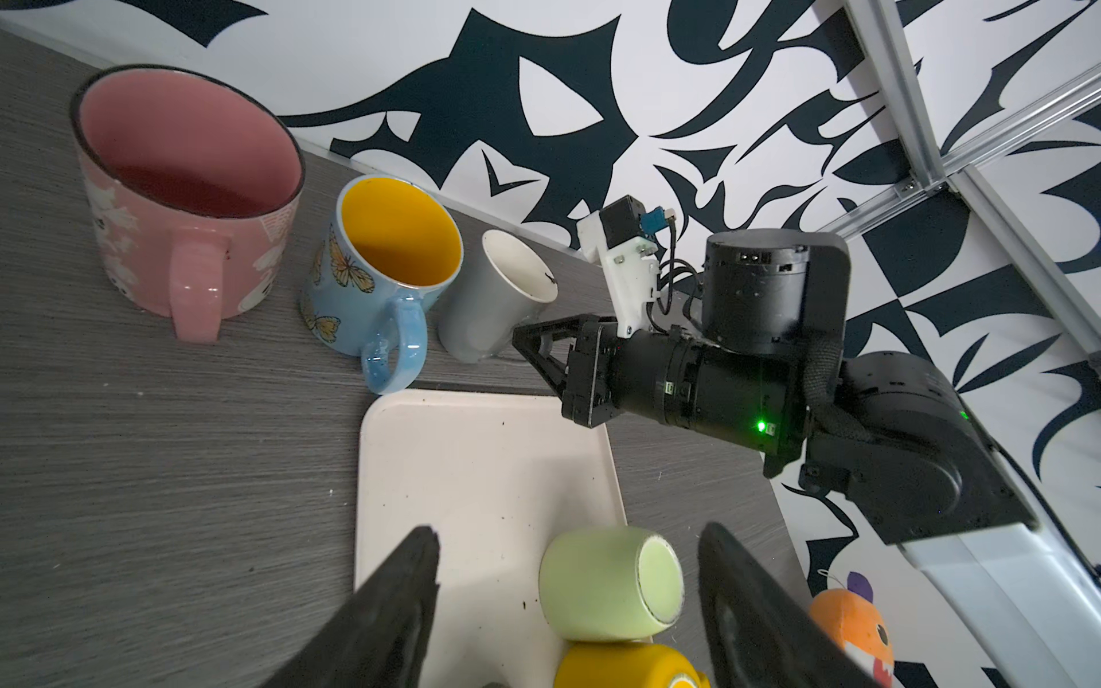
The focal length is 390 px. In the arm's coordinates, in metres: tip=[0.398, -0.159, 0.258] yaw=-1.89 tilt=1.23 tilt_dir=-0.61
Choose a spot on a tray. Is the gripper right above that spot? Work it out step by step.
Tray: at (483, 466)
Going straight down, the gripper lands at: (318, 609)
Error right in the picture ≈ 0.101 m
Error up in the picture ≈ 0.104 m
Picture right, in the arm's axes = (cos(yaw), sin(yaw)) = (cos(-1.89), sin(-1.89)) = (-0.314, -0.949)
Picture up, in the arm's axes = (-sin(yaw), cos(yaw)) = (0.949, -0.314)
Move = error right · picture right + error up · picture up = 0.101 · (-0.314, -0.949) + 0.104 · (0.949, -0.314) = (0.067, -0.129) m
New position = tip + move = (0.398, -0.159) + (0.067, -0.129) = (0.465, -0.288) m
Distance to move = √(0.067² + (-0.129)²) = 0.145 m
Lined up (within 0.02 m)? 0.145 ≥ 0.02, so no
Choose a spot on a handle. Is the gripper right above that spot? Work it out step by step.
Handle: at (387, 380)
Going straight down, the gripper lands at: (318, 609)
Error right in the picture ≈ -0.012 m, after correcting for the viewing angle (in raw pixels, the point is right of the landing spot)
Error up in the picture ≈ 0.119 m
Picture right, in the arm's axes = (cos(yaw), sin(yaw)) = (cos(-1.89), sin(-1.89)) = (-0.314, -0.949)
Picture up, in the arm's axes = (-sin(yaw), cos(yaw)) = (0.949, -0.314)
Move = error right · picture right + error up · picture up = -0.012 · (-0.314, -0.949) + 0.119 · (0.949, -0.314) = (0.117, -0.026) m
New position = tip + move = (0.398, -0.159) + (0.117, -0.026) = (0.515, -0.185) m
Distance to move = √(0.117² + (-0.026)²) = 0.120 m
Lined up (within 0.02 m)? 0.120 ≥ 0.02, so no
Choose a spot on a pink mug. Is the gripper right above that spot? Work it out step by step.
Pink mug: at (192, 168)
Going straight down, the gripper lands at: (318, 609)
Error right in the picture ≈ -0.157 m
Error up in the picture ≈ 0.197 m
Picture right, in the arm's axes = (cos(yaw), sin(yaw)) = (cos(-1.89), sin(-1.89)) = (-0.314, -0.949)
Picture up, in the arm's axes = (-sin(yaw), cos(yaw)) = (0.949, -0.314)
Move = error right · picture right + error up · picture up = -0.157 · (-0.314, -0.949) + 0.197 · (0.949, -0.314) = (0.236, 0.087) m
New position = tip + move = (0.398, -0.159) + (0.236, 0.087) = (0.634, -0.072) m
Distance to move = √(0.236² + 0.087²) = 0.252 m
Lined up (within 0.02 m)? 0.252 ≥ 0.02, so no
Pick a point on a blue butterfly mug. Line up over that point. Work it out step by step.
Blue butterfly mug: at (399, 230)
Going straight down, the gripper lands at: (318, 609)
Error right in the picture ≈ -0.042 m, after correcting for the viewing angle (in raw pixels, the point is right of the landing spot)
Error up in the picture ≈ 0.217 m
Picture right, in the arm's axes = (cos(yaw), sin(yaw)) = (cos(-1.89), sin(-1.89)) = (-0.314, -0.949)
Picture up, in the arm's axes = (-sin(yaw), cos(yaw)) = (0.949, -0.314)
Move = error right · picture right + error up · picture up = -0.042 · (-0.314, -0.949) + 0.217 · (0.949, -0.314) = (0.219, -0.028) m
New position = tip + move = (0.398, -0.159) + (0.219, -0.028) = (0.617, -0.187) m
Distance to move = √(0.219² + (-0.028)²) = 0.221 m
Already lined up (within 0.02 m)? 0.221 ≥ 0.02, so no
